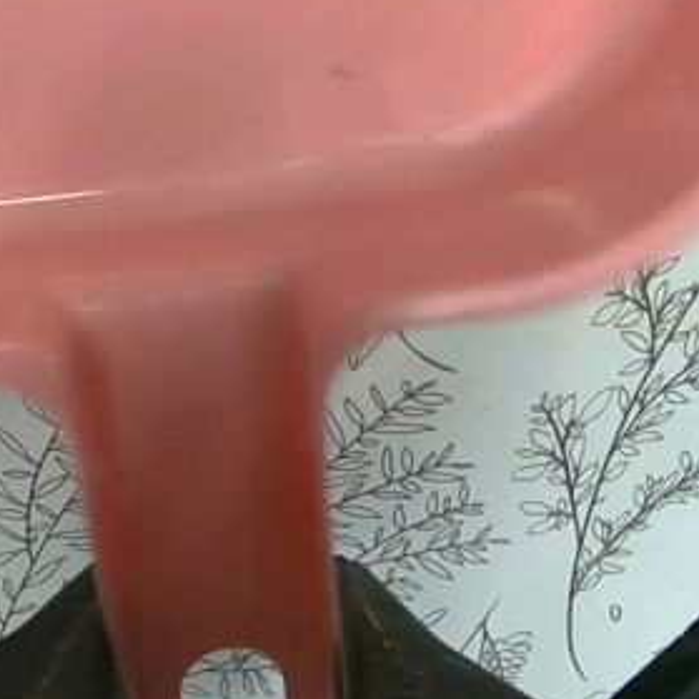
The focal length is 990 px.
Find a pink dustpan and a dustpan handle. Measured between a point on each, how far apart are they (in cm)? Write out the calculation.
Pink dustpan: at (103, 131), depth: about 11.5 cm
Dustpan handle: at (194, 377), depth: about 11.1 cm
Gap in the image plane: about 3.1 cm
Depth gap = 11.5 - 11.1 = 0.4 cm
Total distance = sqrt(gap in the image plane^2 + depth gap^2) = sqrt(3.1^2 + 0.4^2) = 3.1 cm
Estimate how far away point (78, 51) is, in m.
0.11
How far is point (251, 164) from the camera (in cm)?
11.9
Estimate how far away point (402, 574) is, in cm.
16.2
